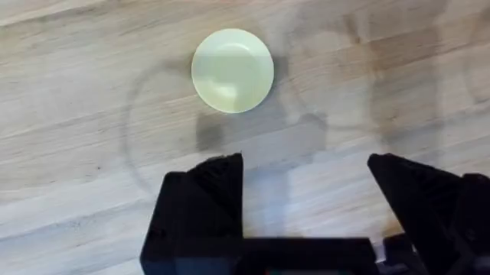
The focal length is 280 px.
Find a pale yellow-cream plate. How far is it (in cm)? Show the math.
Pixel: (232, 70)
Edges: (232, 28), (232, 113)
Span in pixels = 113 − 28 = 85 px
Real span ≈ 11.6 cm
Depth = focal length × real span ÷ span in pixels = 280 × 11.6 ÷ 85 = 38.2 cm
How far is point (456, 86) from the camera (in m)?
0.43
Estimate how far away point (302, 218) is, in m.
0.45
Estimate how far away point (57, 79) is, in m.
0.38
